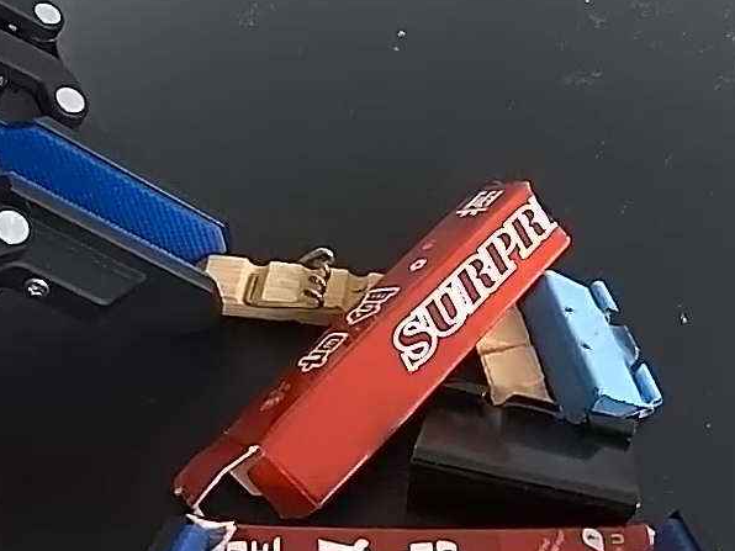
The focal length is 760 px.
grip width for the red box at <396, 346> (centimetres) = 2.2
the red box at <396, 346> camera depth (centimetres) = 13.9
